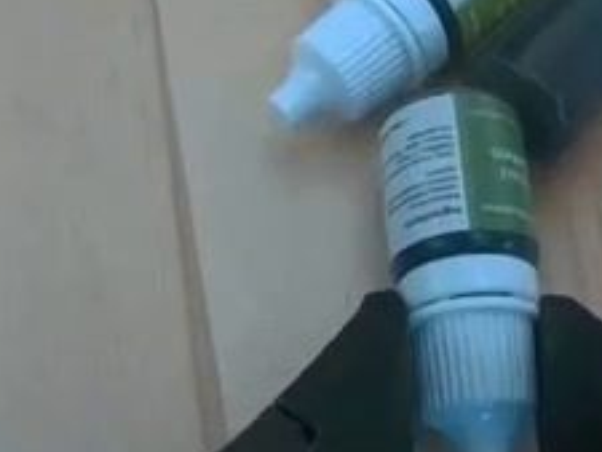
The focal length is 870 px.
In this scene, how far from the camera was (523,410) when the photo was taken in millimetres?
98

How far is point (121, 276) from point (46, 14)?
50 mm

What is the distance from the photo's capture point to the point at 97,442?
4.46 inches

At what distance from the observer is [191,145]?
13.1 centimetres

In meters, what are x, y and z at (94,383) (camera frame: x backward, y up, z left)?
(-0.117, -0.020, 0.026)

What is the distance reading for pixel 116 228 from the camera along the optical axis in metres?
0.13

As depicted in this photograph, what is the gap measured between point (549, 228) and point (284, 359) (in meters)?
0.04

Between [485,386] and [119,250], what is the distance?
5.6 cm

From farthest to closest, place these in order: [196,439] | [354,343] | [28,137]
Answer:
[28,137] > [196,439] > [354,343]

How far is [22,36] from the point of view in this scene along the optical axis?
0.14 metres

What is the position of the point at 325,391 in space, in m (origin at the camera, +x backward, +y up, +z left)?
(-0.079, -0.015, -0.002)

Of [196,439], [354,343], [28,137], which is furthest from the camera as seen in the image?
[28,137]

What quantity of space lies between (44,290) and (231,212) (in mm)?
27

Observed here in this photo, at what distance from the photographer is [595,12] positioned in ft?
0.38

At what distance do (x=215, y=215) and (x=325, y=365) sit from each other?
0.05m

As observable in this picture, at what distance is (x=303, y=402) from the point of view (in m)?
0.08

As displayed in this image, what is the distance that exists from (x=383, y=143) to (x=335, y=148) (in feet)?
0.06

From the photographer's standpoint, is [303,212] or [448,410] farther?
[303,212]

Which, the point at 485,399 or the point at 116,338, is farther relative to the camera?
the point at 116,338

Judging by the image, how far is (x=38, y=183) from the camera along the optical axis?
0.13 meters

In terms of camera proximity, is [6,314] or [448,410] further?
[6,314]

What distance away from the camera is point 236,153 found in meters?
0.13

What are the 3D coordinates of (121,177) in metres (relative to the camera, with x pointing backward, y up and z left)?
(-0.130, 0.007, 0.026)
